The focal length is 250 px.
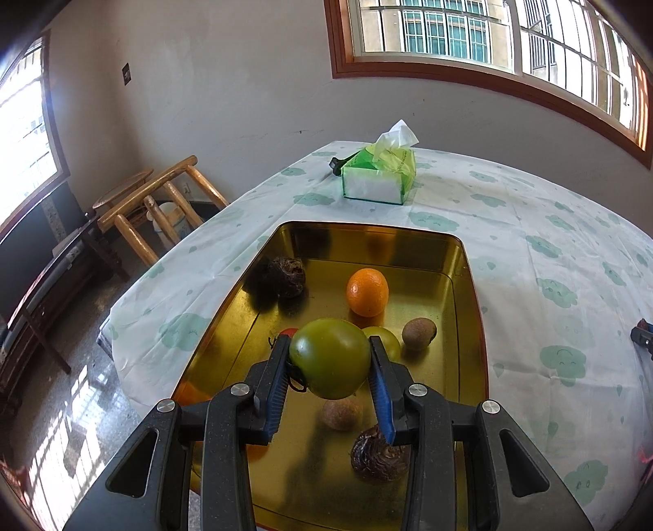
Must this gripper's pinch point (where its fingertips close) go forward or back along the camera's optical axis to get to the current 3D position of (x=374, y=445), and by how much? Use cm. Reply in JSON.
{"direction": "back", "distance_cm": 1.9}

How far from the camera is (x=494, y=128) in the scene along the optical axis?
25.97 inches

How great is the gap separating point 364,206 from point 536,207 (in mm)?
338

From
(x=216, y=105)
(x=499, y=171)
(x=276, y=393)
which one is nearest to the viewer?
(x=276, y=393)

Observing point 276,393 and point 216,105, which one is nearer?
point 276,393

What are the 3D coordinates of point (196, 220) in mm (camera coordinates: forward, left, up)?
(691, 410, 176)

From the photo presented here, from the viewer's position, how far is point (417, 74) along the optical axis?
659 mm

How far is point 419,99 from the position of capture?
72.9 cm

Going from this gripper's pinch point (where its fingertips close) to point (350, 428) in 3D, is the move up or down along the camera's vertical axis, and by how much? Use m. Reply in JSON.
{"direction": "down", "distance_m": 0.059}

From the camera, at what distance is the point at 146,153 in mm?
1583

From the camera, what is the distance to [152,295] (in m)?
0.26

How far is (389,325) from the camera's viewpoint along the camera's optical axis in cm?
20.3

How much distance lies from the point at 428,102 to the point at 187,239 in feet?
3.03

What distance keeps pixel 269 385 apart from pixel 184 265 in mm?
276

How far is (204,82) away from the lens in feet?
3.23

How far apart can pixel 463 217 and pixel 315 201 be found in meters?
0.22

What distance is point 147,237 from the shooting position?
169.5 cm

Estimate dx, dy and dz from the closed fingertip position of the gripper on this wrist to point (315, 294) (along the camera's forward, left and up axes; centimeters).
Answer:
(10.5, 1.2, 1.8)

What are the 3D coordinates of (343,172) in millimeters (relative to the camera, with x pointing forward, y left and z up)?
(356, -24, 156)

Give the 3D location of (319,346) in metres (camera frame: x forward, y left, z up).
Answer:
(0.097, 0.003, -0.027)

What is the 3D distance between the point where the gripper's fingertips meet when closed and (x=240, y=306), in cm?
9.2

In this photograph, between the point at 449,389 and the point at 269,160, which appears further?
the point at 269,160

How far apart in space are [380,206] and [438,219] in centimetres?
8.7

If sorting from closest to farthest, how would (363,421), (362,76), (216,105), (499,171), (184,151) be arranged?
(363,421) → (499,171) → (362,76) → (216,105) → (184,151)

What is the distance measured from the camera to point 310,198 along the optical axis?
384 millimetres

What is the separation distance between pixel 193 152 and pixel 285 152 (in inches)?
30.12

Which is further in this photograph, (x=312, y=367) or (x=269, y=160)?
(x=269, y=160)
